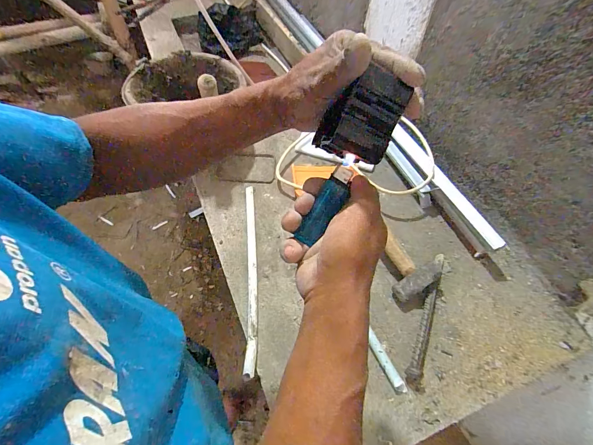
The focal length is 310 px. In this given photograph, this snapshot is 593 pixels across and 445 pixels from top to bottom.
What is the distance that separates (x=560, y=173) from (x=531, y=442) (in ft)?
2.147

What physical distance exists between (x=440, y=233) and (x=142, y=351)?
0.610 metres

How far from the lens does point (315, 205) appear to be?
0.297m

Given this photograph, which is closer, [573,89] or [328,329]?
[328,329]

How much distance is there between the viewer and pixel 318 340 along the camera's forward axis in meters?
0.226

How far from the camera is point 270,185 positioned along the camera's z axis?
747 mm

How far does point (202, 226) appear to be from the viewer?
4.877 feet

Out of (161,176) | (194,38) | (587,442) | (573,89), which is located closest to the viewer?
(161,176)

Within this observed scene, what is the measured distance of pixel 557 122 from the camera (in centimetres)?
50.6

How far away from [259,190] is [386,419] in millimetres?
508

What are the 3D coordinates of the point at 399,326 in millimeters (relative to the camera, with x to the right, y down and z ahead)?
(187, 190, 575)

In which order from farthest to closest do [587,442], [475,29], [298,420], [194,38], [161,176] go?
[194,38] > [587,442] > [475,29] > [161,176] > [298,420]

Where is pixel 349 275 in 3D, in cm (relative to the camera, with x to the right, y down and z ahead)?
(3.8, 3.8, 22.6)

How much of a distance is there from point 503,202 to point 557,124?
18.3 centimetres

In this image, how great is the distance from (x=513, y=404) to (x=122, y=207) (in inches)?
62.89

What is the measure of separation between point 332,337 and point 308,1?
4.091ft

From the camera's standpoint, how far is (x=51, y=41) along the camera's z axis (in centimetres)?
127.0

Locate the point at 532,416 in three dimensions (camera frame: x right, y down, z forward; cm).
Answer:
(54.1, 44.5, 72.1)

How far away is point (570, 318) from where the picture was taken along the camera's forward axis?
1.898ft

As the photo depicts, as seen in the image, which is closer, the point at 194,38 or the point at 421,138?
the point at 421,138

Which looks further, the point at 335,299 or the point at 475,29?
the point at 475,29

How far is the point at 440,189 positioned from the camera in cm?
68.9

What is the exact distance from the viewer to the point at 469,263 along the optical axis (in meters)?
0.646
